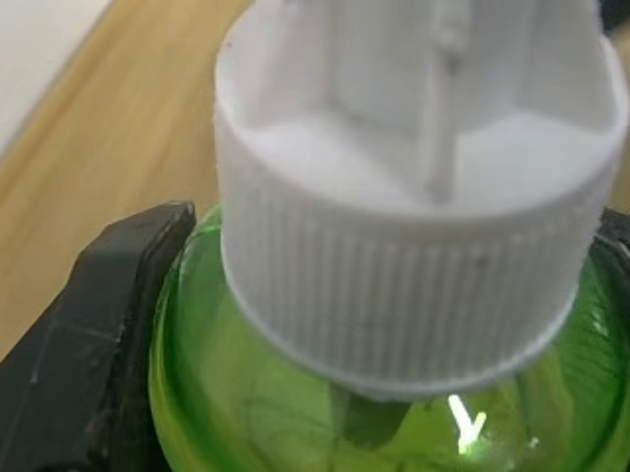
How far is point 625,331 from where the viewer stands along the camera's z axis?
2.84 inches

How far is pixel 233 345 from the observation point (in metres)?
0.064

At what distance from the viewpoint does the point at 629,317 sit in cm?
7.2

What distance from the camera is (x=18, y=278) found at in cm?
26.1

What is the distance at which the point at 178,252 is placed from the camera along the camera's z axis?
77 millimetres

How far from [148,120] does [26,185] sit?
5.7 cm

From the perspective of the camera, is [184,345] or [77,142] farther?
[77,142]

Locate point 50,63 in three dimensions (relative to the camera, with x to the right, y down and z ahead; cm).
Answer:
(-12.2, -7.9, 34.9)

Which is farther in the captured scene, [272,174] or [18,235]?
[18,235]

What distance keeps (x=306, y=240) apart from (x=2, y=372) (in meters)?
0.029

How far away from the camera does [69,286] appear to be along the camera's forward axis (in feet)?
0.237

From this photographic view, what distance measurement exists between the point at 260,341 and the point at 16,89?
0.319 metres

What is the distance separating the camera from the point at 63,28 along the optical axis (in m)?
0.390

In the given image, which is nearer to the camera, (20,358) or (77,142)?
(20,358)

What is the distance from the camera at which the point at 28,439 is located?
5.9cm

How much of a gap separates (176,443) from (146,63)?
1.008ft

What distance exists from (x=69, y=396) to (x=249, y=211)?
21 mm

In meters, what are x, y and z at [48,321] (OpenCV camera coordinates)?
(-0.023, 0.007, 0.069)

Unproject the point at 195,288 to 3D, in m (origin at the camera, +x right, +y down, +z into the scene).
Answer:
(-0.011, 0.005, 0.069)

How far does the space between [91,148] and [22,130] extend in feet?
0.121

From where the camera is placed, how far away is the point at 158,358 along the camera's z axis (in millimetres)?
68
